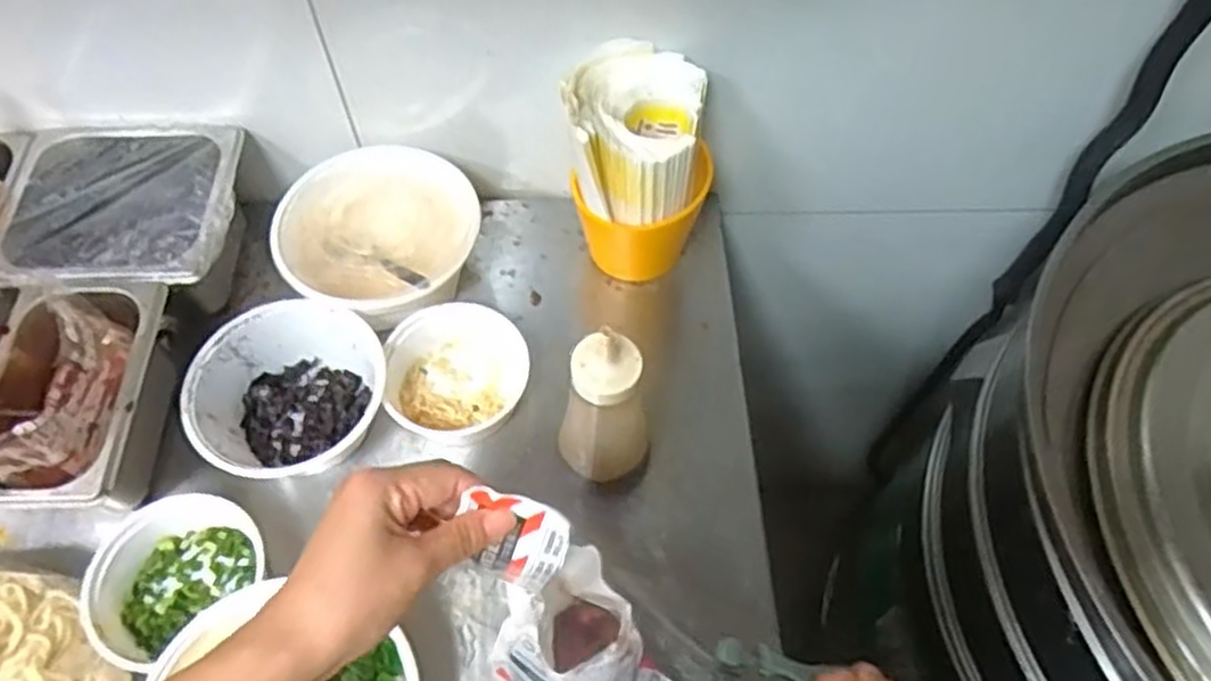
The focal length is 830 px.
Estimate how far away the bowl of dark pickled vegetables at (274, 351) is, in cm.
63.9
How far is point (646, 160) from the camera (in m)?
0.62
